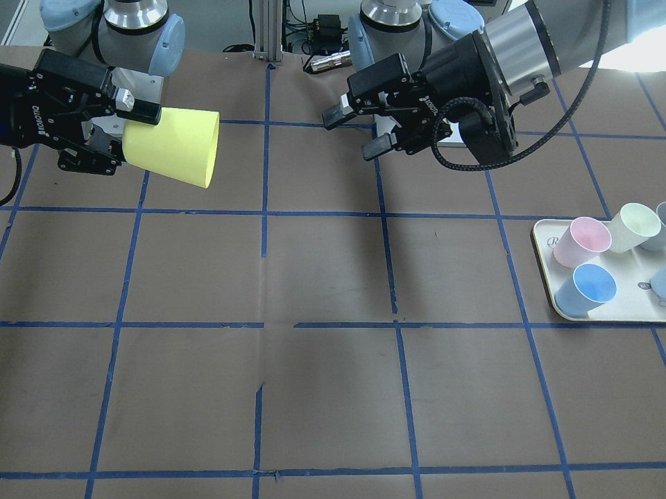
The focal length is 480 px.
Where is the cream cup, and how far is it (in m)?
(635, 223), 0.939 m
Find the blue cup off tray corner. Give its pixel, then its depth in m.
(590, 286), 0.875 m
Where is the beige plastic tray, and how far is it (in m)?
(586, 278), 0.873 m
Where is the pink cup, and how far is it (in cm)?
(584, 237), 92.2 cm
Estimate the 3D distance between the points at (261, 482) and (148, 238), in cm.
49.0
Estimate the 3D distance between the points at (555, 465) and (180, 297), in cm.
67.6
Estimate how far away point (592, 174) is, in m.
1.057
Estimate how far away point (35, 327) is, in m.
0.830
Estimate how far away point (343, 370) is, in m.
0.819
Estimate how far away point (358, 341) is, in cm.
84.1
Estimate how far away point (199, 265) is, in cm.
90.5
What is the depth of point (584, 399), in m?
0.809
